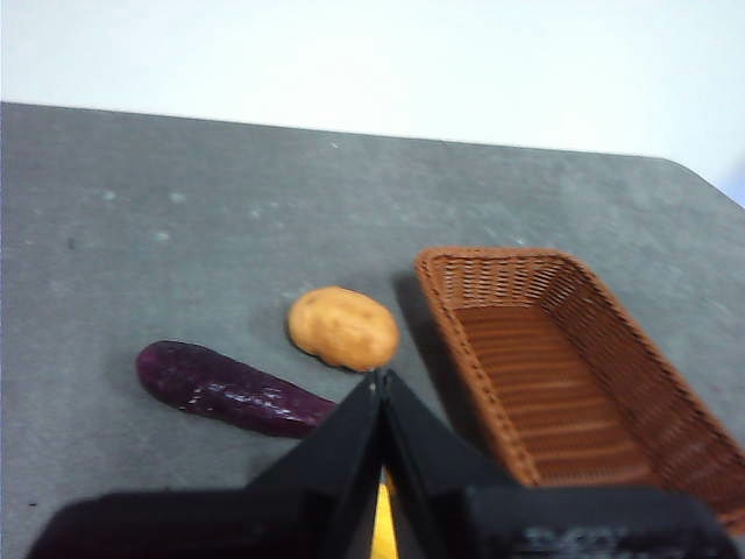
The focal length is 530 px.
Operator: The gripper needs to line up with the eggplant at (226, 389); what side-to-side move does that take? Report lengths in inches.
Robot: Lining my fingers up with the eggplant at (226, 389) takes a sideways move of 4.2 inches to the left.
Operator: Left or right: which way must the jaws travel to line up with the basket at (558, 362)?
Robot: With the gripper as reference, the basket at (558, 362) sits to the right.
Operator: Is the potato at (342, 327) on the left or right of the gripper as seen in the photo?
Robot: From the hand's current position, the potato at (342, 327) is to the left.
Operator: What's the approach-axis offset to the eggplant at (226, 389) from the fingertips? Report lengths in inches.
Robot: In the gripper's forward direction, the gap from the tips to the eggplant at (226, 389) measures 7.7 inches.
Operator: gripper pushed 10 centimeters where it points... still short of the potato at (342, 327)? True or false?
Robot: true
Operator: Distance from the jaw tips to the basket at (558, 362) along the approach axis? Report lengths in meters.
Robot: Looking down the gripper's axis, the fingertips are behind the basket at (558, 362) by 0.330 meters.
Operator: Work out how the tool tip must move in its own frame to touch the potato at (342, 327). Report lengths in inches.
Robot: The TCP reaches the potato at (342, 327) after a tool-frame translation of 1.2 inches to the left, 4.2 inches down and 10.1 inches forward.
